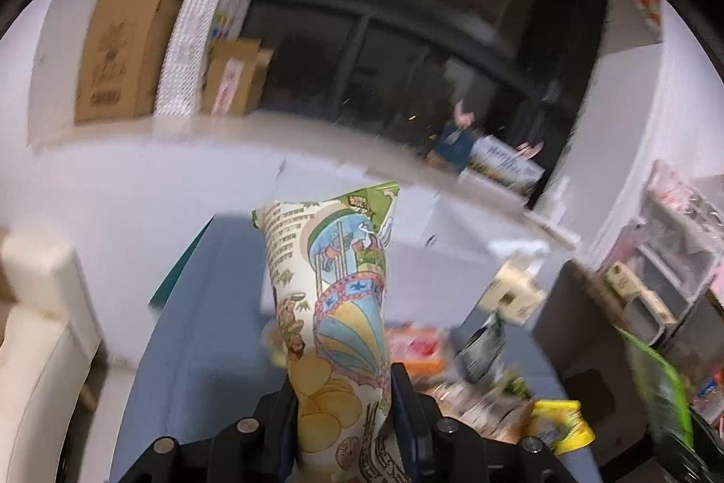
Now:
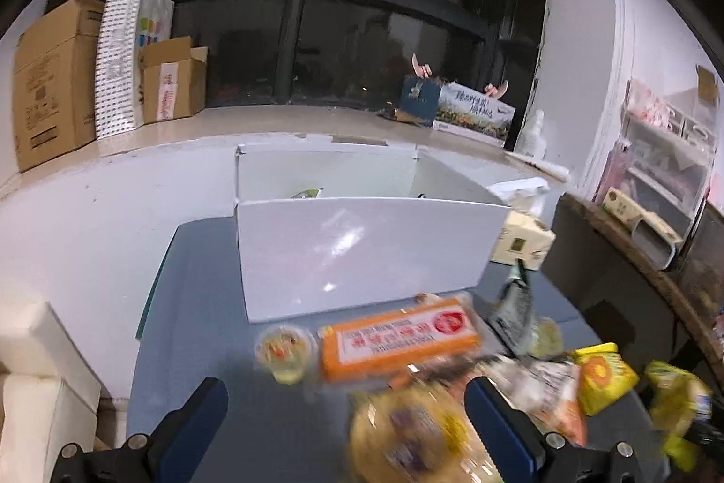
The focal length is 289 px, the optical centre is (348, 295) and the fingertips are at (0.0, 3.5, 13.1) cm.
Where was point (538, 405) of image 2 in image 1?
[483, 427]
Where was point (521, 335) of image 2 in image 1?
[485, 372]
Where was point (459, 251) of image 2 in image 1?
[449, 292]
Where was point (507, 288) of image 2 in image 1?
[482, 331]
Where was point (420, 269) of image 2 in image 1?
[414, 302]
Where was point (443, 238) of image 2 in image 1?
[437, 278]
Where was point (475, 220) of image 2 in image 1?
[467, 269]
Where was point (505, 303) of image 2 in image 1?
[477, 342]
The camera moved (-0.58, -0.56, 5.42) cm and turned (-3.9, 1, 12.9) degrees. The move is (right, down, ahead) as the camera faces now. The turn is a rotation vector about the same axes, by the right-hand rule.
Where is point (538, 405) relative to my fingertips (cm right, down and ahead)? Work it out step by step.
Match in image 1: (483, 427)
Lens distortion: too large to triangulate
Depth by eye ≈ 17.1 cm
Right of the camera ≈ 14.3 cm
Down from the camera ≈ 8.2 cm
From the fingertips = (right, down, depth) - fingertips = (14.3, 8.2, 17.1) - (0.0, 3.5, 13.1) = (14.3, 4.7, 4.0) cm
If I closed now, would that point be between the fingertips? no
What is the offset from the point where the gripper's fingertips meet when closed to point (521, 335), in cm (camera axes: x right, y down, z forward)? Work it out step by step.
Match in image 1: (485, 372)
Lens distortion: too large to triangulate
Depth by eye ≈ 23.3 cm
Right of the camera ≈ 16.2 cm
Down from the camera ≈ 3.7 cm
From the fingertips = (right, down, depth) - fingertips = (16.2, 3.7, 23.3) - (0.0, 3.5, 13.1) = (16.2, 0.2, 10.2) cm
If I closed now, would that point be between the fingertips? no
